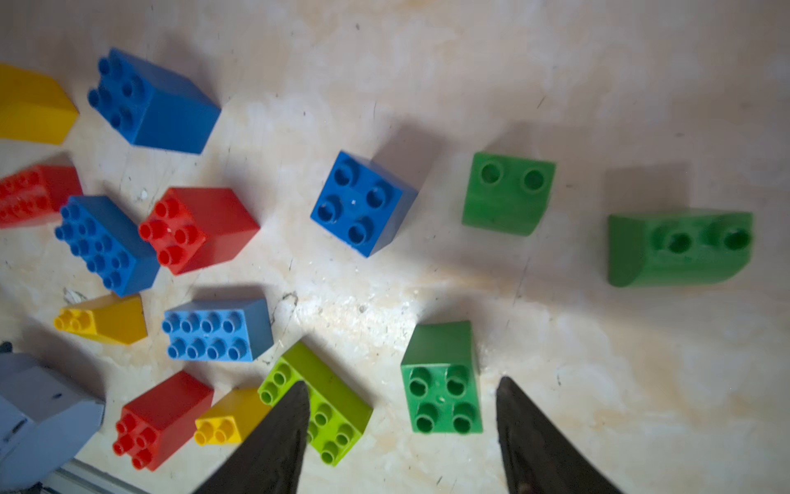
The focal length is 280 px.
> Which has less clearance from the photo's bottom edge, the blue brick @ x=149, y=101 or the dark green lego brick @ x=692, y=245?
the dark green lego brick
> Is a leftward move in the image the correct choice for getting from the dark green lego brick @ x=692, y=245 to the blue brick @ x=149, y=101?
yes
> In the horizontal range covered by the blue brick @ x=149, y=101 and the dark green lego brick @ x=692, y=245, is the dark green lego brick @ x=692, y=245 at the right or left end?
right
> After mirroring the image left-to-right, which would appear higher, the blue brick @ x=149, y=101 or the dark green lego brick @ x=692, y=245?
the blue brick
